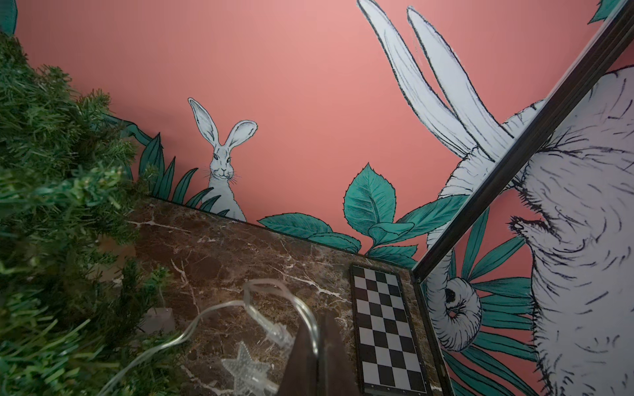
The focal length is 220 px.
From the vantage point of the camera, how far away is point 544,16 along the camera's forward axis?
39.0 cm

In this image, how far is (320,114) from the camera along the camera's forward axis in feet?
1.709

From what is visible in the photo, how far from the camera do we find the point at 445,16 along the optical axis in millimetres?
407

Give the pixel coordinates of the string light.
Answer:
(245, 368)

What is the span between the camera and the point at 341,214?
66.5 cm

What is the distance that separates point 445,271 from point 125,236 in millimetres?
768

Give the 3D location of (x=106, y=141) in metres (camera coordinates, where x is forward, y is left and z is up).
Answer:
(0.350, 0.328, 0.092)

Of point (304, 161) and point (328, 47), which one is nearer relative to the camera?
point (328, 47)

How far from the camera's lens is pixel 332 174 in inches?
23.57

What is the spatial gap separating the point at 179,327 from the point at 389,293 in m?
0.482

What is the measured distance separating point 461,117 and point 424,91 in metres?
0.104

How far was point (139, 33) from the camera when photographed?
45.9 centimetres

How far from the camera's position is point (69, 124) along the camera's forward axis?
0.289 m

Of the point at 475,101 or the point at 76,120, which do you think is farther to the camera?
the point at 475,101

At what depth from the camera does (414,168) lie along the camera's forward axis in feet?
1.858

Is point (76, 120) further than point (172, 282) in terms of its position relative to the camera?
No

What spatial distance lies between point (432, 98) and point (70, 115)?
62.0 cm

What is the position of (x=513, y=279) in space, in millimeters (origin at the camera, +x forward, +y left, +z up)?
(451, -406, -144)
